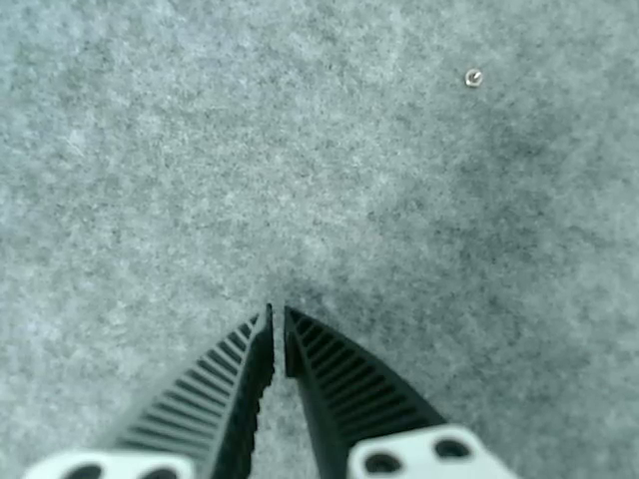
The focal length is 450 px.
the surface at (144, 381) → the surface at (285, 235) length = 6 cm.
distance the surface at (396, 114) to the surface at (462, 356) = 8 cm.
point-to-point distance the surface at (493, 102)–the surface at (10, 418) = 18 cm.
distance from camera to the surface at (285, 235) = 14 cm.
the surface at (71, 383) observed depth = 13 cm.
sensor-to-surface at (493, 102) distance = 14 cm.
the surface at (396, 114) distance from viewpoint = 14 cm.
